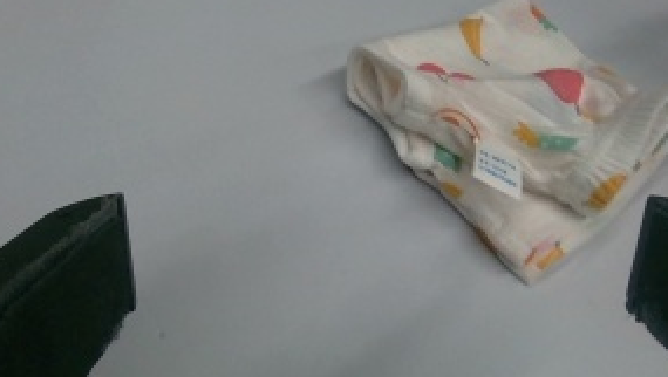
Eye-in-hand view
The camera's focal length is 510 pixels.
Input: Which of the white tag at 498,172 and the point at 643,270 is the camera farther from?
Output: The white tag at 498,172
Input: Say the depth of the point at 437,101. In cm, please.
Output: 21.4 cm
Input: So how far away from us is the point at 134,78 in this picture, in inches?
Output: 9.3 in
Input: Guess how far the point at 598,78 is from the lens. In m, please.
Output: 0.277 m
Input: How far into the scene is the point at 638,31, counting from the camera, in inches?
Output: 14.6 in
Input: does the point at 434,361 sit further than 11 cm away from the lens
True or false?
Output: True
